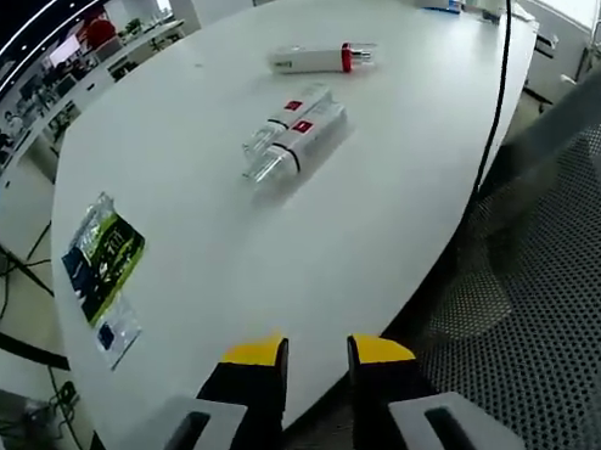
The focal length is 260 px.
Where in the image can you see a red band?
(346, 57)

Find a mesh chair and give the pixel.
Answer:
[571, 314]

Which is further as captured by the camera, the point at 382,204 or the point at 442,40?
the point at 442,40

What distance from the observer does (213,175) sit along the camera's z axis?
0.25m

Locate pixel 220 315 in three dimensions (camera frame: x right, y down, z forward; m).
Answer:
(-0.059, 0.066, 0.174)

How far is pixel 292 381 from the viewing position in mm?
142

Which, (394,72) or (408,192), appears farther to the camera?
(394,72)

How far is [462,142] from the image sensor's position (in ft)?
0.70

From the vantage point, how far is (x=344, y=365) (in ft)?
0.46

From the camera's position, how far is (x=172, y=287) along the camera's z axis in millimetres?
194

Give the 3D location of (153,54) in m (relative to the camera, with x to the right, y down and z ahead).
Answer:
(-2.473, -2.776, 3.024)

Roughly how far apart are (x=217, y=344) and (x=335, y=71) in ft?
1.19

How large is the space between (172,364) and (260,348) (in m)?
0.12

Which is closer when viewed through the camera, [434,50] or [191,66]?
[434,50]

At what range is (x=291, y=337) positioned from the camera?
0.16m

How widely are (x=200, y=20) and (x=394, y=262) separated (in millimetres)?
2842

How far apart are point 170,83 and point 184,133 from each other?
0.879ft

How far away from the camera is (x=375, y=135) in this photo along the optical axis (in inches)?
9.35

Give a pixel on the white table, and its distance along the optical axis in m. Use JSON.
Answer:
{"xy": [194, 241], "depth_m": 0.214}

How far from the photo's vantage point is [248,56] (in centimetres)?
42.9
